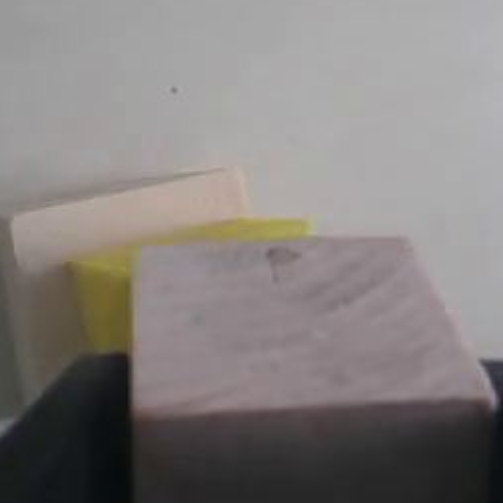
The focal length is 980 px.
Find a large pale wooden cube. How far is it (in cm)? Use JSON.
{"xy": [312, 398], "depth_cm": 10.1}
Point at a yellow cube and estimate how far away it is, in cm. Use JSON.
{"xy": [104, 274], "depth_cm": 26.8}
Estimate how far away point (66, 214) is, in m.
0.312
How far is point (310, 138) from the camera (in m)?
0.429
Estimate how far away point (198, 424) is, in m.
0.096
